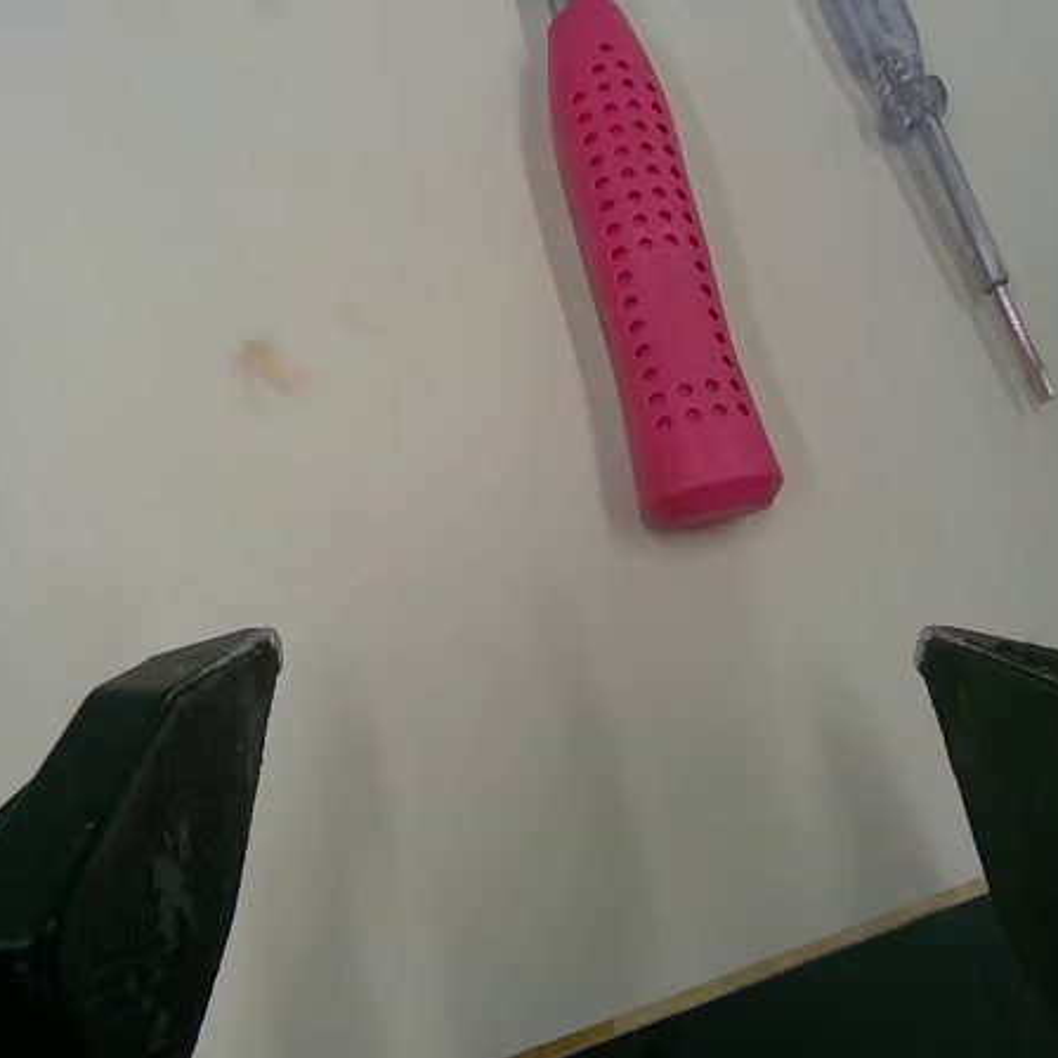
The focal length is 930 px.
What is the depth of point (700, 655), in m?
0.155
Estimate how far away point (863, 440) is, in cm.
16.9
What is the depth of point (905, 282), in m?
0.179
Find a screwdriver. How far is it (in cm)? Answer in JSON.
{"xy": [700, 447], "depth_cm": 15.4}
